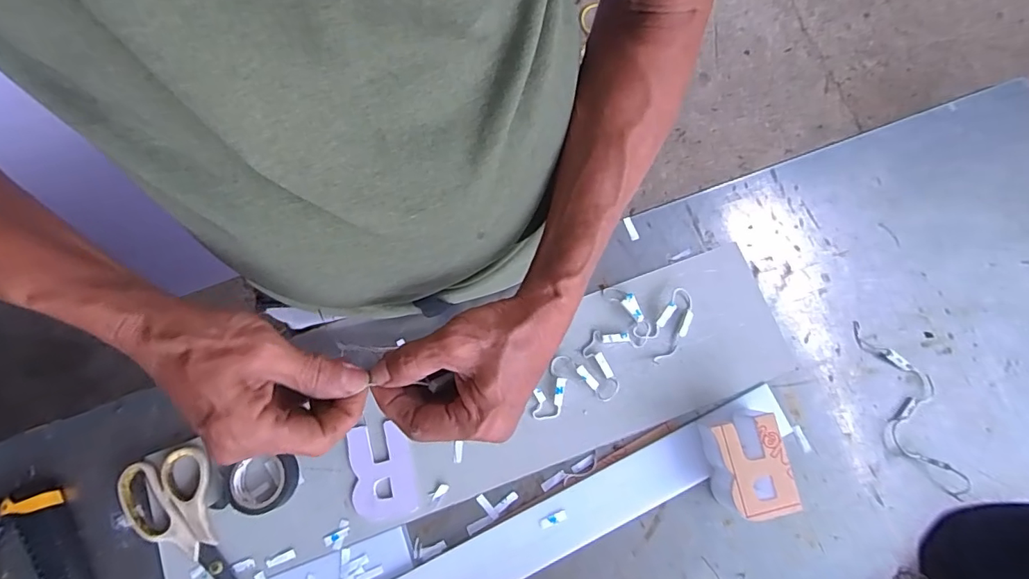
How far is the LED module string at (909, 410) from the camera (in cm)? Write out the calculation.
Edges: (854, 321), (962, 501)
True span ≈ 19.9 cm
Span in the image = sqrt((962 - 854)^2 + (501 - 321)^2) = 210 px
Focal length ≈ 500 px
Depth = focal length * true span / span in the image = 500 * 19.9 / 210 = 47.4 cm
